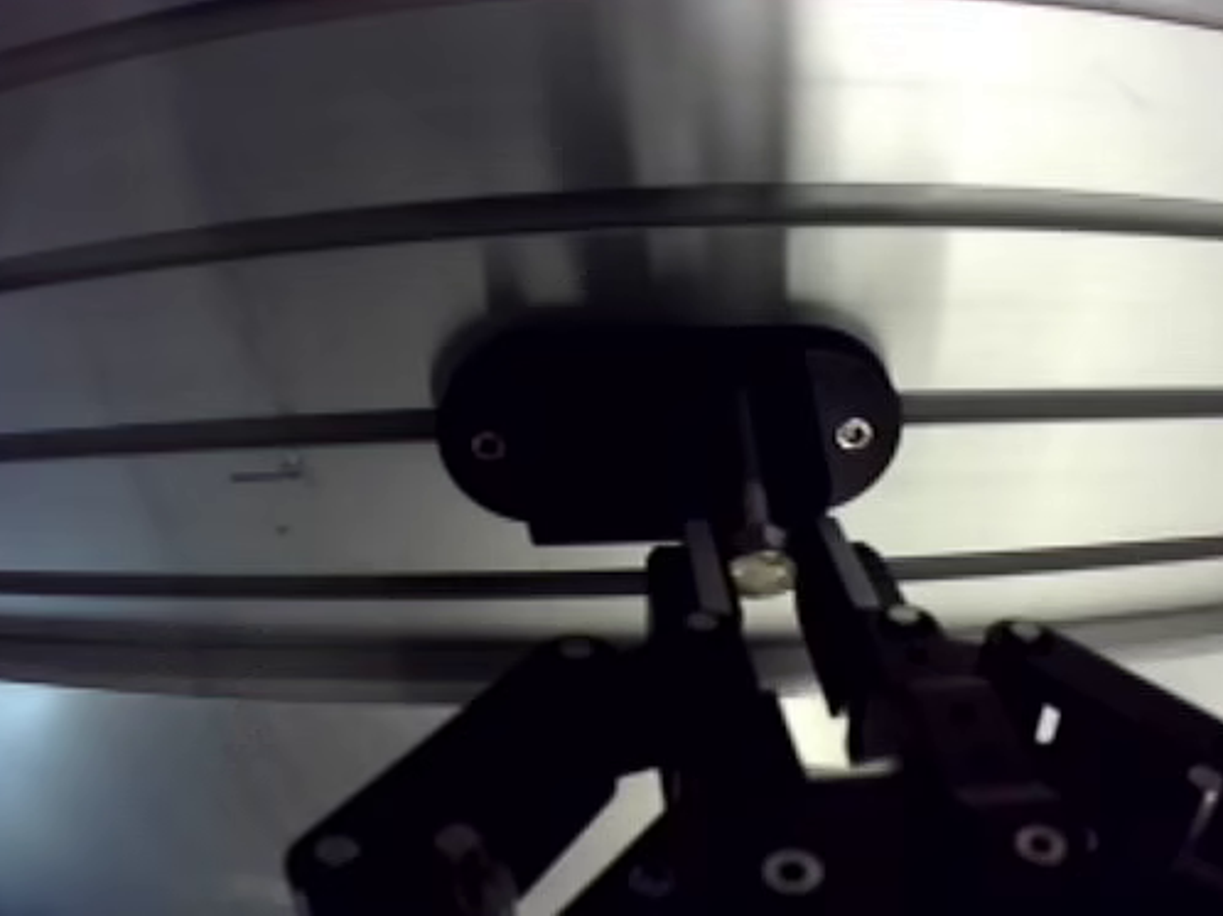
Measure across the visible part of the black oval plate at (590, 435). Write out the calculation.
Real size ≈ 10.4 cm
Opposite edges: (435, 432), (900, 432)
Size in pixels = 900 − 435 = 465 px
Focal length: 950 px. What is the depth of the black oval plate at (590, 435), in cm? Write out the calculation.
Distance = focal length × real size ÷ size in pixels = 950 × 10.4 ÷ 465 = 21.2 cm
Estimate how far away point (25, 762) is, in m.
0.290
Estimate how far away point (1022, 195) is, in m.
0.187
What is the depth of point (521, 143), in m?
0.180
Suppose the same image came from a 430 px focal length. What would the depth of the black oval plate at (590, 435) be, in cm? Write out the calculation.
Distance = focal length × real size ÷ size in pixels = 430 × 10.4 ÷ 465 = 9.6 cm
